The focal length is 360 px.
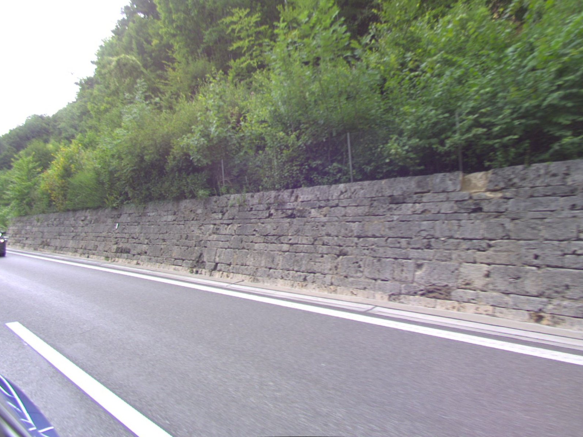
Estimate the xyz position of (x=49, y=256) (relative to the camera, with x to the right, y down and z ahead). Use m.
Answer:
(-12.55, 1.92, 19.39)

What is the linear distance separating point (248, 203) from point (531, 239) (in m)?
6.67

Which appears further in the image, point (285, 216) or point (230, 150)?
point (230, 150)

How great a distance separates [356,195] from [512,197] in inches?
113

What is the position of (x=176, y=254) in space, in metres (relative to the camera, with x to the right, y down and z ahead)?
(-3.61, 1.12, 11.65)

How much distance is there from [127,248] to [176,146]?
451cm

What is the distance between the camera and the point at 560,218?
16.3 feet

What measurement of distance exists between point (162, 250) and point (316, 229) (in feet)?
21.4

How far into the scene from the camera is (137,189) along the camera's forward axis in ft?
47.5

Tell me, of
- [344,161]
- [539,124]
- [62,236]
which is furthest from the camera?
[62,236]

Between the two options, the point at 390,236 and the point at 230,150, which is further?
the point at 230,150

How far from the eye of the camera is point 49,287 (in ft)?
30.7

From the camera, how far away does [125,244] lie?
47.2 feet

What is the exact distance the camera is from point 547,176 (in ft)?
17.2

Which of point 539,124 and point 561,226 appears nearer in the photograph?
point 561,226

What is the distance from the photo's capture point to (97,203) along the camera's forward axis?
17.5 m

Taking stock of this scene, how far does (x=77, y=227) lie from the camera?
18836mm

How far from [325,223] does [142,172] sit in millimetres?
9770

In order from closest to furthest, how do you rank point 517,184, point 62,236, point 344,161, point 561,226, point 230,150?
point 561,226, point 517,184, point 344,161, point 230,150, point 62,236

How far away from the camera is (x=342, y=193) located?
7784 mm

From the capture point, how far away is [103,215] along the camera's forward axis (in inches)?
668

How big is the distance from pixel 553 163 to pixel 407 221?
99.7 inches

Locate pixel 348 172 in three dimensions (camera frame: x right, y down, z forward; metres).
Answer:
(1.37, -1.07, 8.66)
